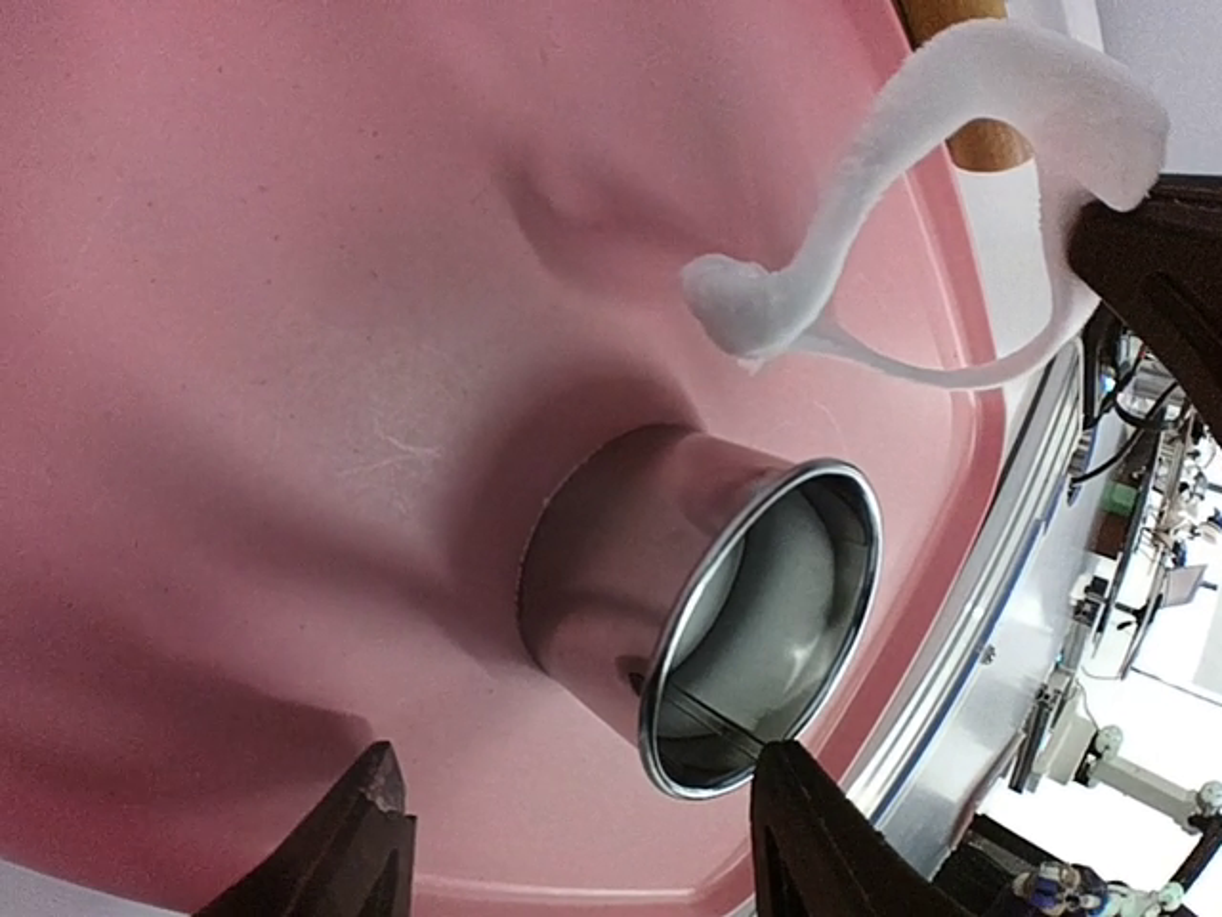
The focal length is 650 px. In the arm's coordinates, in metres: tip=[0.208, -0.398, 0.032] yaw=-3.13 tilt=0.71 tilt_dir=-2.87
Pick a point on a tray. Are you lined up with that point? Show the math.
Tray: at (340, 258)
Where the gripper would land if it went straight down: (507, 700)
Gap right in the image ≈ -0.023 m
Gap up in the image ≈ 0.078 m
Image right, in the arm's axes = (cos(yaw), sin(yaw)) = (cos(-3.13), sin(-3.13)) = (-1.000, -0.012)
Image up, in the arm's axes = (-sin(yaw), cos(yaw)) = (0.012, -1.000)
Move = gap right × image right + gap up × image up = -0.023 × (-1.000, -0.012) + 0.078 × (0.012, -1.000) = (0.024, -0.078) m
Target = tip + move = (0.208, -0.398) + (0.024, -0.078) = (0.232, -0.476) m
Length of the move = √(0.024² + (-0.078)²) = 0.082 m
Lined up (within 0.02 m)? 0.082 ≥ 0.02, so no
